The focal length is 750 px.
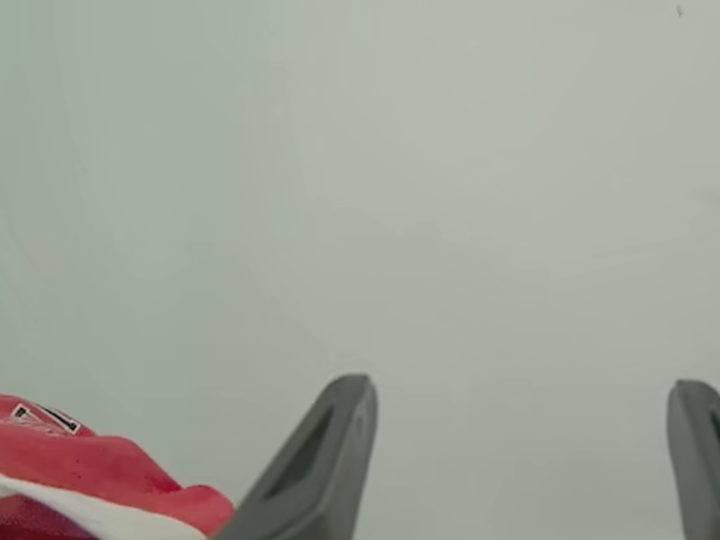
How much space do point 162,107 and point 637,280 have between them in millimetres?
452

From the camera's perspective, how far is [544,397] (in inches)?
27.67

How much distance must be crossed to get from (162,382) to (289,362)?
0.464 feet

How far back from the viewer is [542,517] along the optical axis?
74.2 cm

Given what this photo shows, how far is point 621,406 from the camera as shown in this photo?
68.3 centimetres

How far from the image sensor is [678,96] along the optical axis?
0.596 metres

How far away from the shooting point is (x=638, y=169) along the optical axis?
0.620 m

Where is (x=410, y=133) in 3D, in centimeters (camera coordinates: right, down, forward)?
(4.4, -11.9, 67.2)

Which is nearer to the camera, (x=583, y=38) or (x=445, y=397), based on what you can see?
(x=583, y=38)

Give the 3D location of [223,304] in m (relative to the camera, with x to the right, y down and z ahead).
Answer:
(-0.130, 0.036, 0.771)

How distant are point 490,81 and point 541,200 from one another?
108 mm

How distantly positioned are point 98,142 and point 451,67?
0.334 m

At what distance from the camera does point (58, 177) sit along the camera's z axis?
2.561 feet

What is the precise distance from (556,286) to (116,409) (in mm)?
481

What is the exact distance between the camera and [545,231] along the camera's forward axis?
65.9cm

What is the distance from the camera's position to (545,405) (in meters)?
0.706

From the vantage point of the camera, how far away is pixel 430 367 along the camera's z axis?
72.9 cm

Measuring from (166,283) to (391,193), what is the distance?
0.804ft

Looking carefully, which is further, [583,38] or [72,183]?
[72,183]

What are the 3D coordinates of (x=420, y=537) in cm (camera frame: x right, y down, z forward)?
(6.1, 29.0, 78.9)
